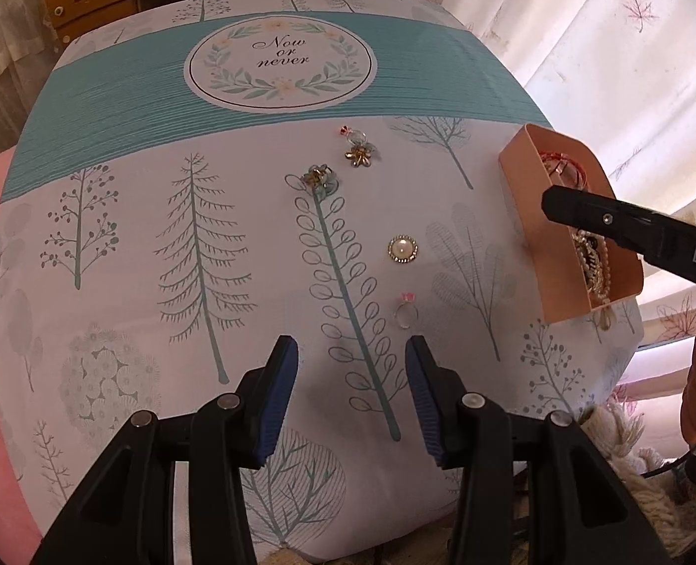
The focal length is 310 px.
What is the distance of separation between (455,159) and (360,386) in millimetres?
205

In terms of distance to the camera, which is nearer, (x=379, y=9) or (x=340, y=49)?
(x=340, y=49)

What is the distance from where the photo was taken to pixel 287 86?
0.235 m

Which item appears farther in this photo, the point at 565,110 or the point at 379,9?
the point at 565,110

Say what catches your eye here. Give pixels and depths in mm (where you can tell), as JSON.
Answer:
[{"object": "round pearl brooch", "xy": [403, 249], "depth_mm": 208}, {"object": "pink stone", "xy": [406, 309], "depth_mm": 197}, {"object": "small red-stone ring", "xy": [345, 130]}, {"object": "tree-print cloth", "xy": [161, 171], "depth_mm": 190}, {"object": "leaf-print curtain", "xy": [609, 22]}]

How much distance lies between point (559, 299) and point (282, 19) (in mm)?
436

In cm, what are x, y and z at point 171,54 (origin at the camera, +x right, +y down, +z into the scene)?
(-20.0, -24.8, 22.6)

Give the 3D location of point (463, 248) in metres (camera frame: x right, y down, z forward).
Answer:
(0.088, -0.025, 0.219)

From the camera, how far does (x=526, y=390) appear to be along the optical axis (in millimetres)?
197

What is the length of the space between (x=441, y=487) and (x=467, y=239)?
0.185m

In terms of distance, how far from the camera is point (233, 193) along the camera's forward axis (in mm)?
196

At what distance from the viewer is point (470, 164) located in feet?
0.813

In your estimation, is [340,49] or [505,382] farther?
[340,49]

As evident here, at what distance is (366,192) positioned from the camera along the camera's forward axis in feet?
0.709

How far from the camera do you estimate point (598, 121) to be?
0.317 meters

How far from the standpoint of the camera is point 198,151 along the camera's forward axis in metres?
0.200

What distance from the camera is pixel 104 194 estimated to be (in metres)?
0.175

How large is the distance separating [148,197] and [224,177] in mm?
61
